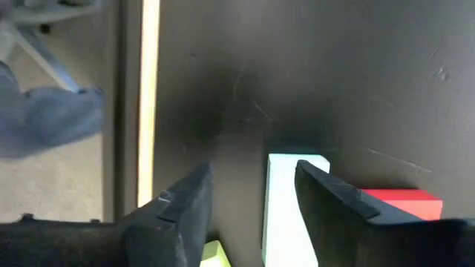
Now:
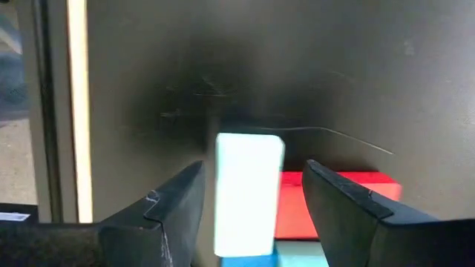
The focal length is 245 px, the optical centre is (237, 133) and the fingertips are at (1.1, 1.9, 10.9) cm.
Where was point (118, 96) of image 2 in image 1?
[180, 122]
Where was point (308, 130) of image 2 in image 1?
[348, 150]
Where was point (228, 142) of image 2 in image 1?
[277, 161]
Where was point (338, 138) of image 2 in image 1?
[375, 156]
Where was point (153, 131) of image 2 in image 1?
[210, 151]
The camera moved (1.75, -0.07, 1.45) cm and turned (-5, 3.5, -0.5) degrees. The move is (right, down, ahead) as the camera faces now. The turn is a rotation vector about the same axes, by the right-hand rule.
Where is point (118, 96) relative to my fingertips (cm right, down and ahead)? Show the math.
Match in image 1: (180, 122)
Lens distortion: small
Without the rotation = (180, 122) rotated by (5, -3.5, 0.5) degrees = (164, 99)
Shift in x = 164 - 118 = 46 px
Pixels from centre = 164 - 237 = -73 px
Depth = (focal length * move right - pixels from centre * move ahead) / shift = (245 * 1.75 - (-73) * 1.45) / 46 = (428.75 - (-105.85)) / 46 = 534.6 / 46 = 11.6 cm
Right of the camera = (x - centre x) * depth / focal length = (118 - 237) * 11.6 / 245 = -5.6 cm
Down from the camera = (y - centre y) * depth / focal length = (96 - 133) * 11.6 / 245 = -1.8 cm
Offset = (right, down, depth) - fingertips = (-5.6, -1.8, 11.6) - (1.1, 1.9, 10.9) = (-6.7, -3.7, 0.7) cm
Is that point where the fingertips would close? no
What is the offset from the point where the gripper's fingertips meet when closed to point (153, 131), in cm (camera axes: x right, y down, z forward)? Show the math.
Match in image 1: (210, 151)
Lens distortion: small
Without the rotation = (210, 151) rotated by (5, -3.5, 0.5) degrees = (195, 129)
Shift in x = 195 - 153 = 42 px
Pixels from centre = 195 - 237 = -42 px
Depth = (focal length * move right - pixels from centre * move ahead) / shift = (245 * 1.75 - (-42) * 1.45) / 42 = (428.75 - (-60.9)) / 42 = 489.65 / 42 = 11.7 cm
Right of the camera = (x - centre x) * depth / focal length = (153 - 237) * 11.7 / 245 = -4.0 cm
Down from the camera = (y - centre y) * depth / focal length = (131 - 133) * 11.7 / 245 = -0.1 cm
Offset = (right, down, depth) - fingertips = (-4.0, -0.1, 11.7) - (1.1, 1.9, 10.9) = (-5.1, -2.0, 0.8) cm
Is that point where the fingertips would close? no
